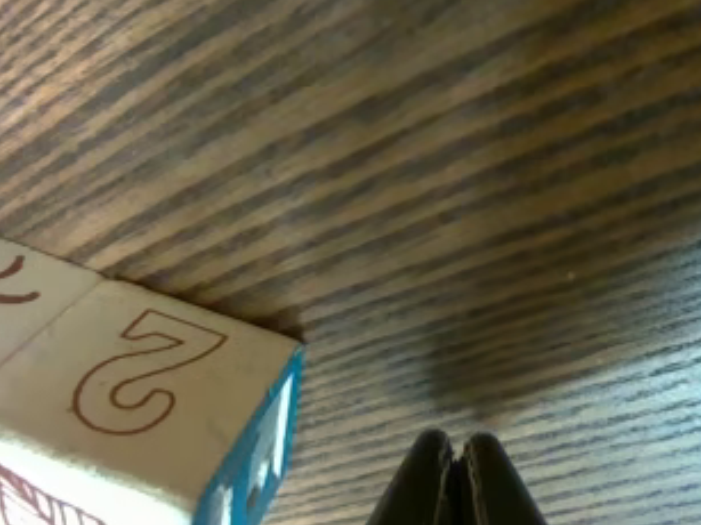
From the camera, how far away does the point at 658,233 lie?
80 millimetres

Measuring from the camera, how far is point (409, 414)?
4.27 inches

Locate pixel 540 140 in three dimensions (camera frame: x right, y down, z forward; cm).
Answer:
(2.1, -1.4, 8.0)

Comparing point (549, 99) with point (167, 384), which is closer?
point (549, 99)

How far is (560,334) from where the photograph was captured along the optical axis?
92mm

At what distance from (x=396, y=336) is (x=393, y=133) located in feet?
0.098

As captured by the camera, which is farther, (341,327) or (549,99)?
(341,327)

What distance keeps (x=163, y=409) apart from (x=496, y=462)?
4.0cm

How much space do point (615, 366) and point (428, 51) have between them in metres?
0.046

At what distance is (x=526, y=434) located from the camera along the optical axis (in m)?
0.103

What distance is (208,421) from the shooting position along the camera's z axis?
3.68 inches

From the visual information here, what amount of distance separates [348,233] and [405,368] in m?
0.022

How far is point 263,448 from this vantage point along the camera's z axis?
4.10 inches

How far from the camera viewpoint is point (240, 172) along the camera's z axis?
96 mm

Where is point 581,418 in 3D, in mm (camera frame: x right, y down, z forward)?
(31, 21, 98)

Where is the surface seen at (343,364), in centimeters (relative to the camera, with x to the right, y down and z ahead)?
(0.0, 1.4, 10.8)

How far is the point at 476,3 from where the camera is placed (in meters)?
0.074

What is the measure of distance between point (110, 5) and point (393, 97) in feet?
0.118

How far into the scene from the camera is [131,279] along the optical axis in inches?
4.48
